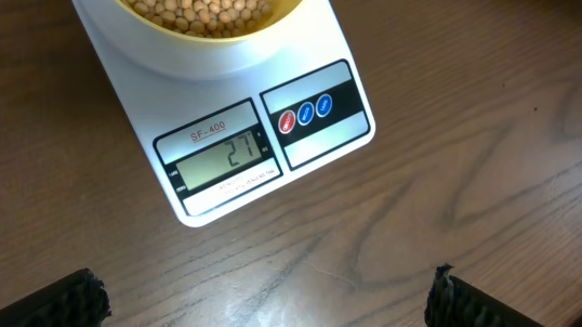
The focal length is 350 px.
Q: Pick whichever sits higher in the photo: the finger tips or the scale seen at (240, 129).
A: The scale seen at (240, 129) is higher in the photo.
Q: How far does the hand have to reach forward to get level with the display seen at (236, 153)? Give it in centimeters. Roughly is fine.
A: Around 14 cm to go.
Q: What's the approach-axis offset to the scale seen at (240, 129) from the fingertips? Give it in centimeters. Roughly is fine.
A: Roughly 14 cm ahead of the tips.
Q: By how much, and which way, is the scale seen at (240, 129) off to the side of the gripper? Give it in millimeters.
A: 17 mm to the left, more or less.
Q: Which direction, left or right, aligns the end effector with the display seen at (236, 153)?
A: Left, judging by the image.
